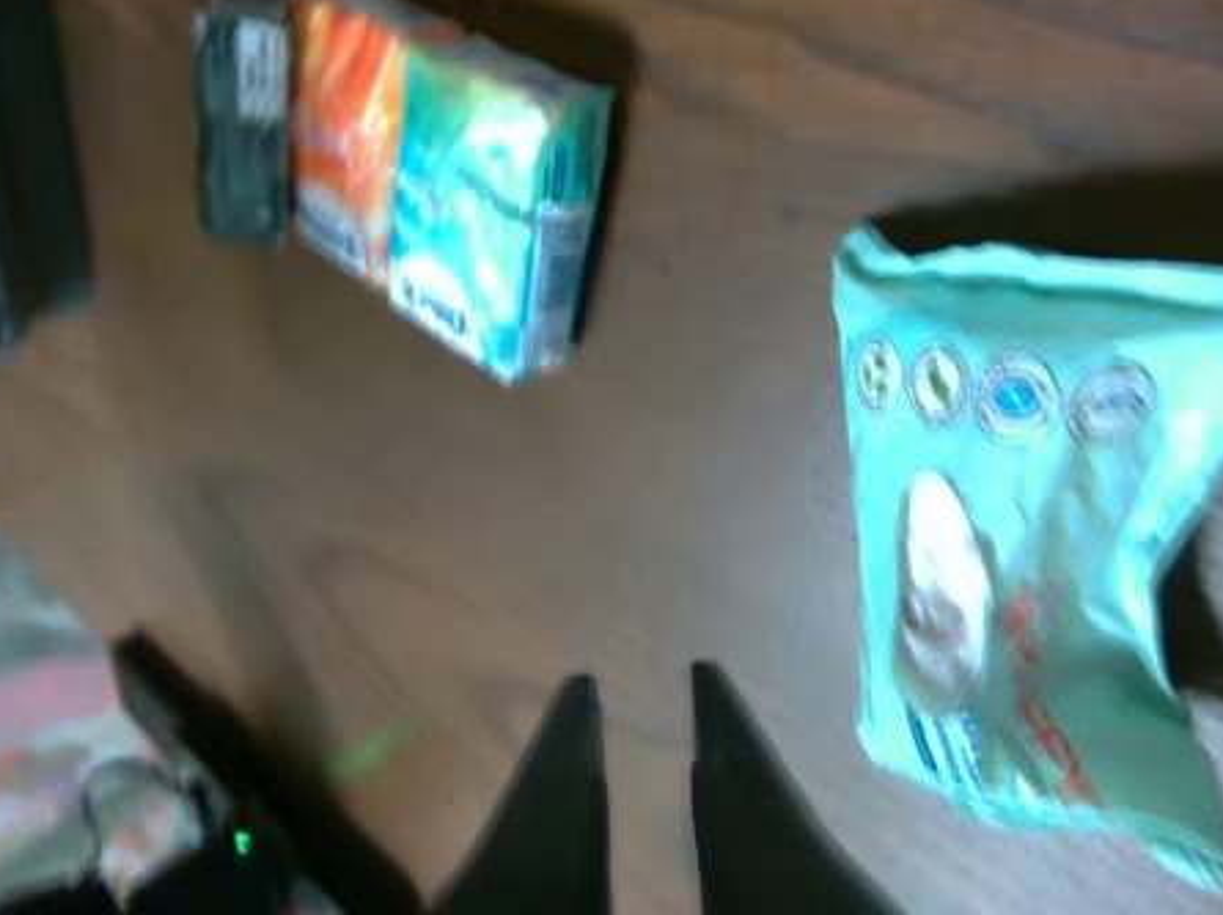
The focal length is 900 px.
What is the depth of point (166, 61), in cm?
34.8
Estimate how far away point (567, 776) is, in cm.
7.1
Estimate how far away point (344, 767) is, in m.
0.44
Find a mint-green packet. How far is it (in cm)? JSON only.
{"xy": [1059, 375], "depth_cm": 13.5}
